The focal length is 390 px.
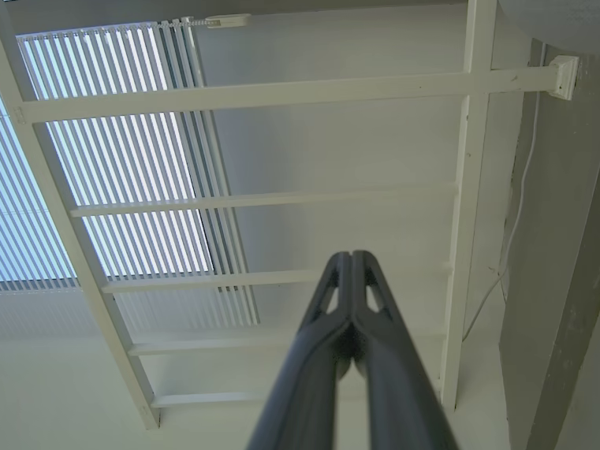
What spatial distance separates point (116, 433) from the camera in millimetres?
1174

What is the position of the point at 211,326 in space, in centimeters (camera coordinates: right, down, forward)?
(-25.8, 30.1, 116.5)

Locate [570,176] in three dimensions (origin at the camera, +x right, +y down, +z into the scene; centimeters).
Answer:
(48.3, -8.8, 64.6)

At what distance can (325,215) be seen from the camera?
105.3 centimetres

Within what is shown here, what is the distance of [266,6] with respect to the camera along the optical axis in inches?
31.04

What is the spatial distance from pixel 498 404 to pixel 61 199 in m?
1.18

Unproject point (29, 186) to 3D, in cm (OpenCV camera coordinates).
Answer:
(-74.0, -10.5, 112.2)

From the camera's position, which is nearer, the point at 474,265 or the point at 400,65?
the point at 400,65

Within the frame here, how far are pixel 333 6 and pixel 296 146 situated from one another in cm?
32.3

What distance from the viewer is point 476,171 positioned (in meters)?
0.71

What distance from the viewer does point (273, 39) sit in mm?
873

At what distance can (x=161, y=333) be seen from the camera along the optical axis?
3.878ft

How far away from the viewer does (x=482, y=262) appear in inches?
40.92

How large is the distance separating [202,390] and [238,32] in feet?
3.19

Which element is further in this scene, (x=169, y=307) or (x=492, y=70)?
(x=169, y=307)

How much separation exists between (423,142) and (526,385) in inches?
25.16

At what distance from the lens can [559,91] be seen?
0.64 meters

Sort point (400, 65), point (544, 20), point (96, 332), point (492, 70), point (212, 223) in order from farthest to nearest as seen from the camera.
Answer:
point (96, 332) > point (212, 223) > point (400, 65) > point (492, 70) > point (544, 20)

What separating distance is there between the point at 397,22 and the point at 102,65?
653 mm

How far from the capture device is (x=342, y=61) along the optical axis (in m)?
0.88

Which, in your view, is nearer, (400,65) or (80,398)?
(400,65)

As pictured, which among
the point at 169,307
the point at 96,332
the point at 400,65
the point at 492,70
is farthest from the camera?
the point at 96,332

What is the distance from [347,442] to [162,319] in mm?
621
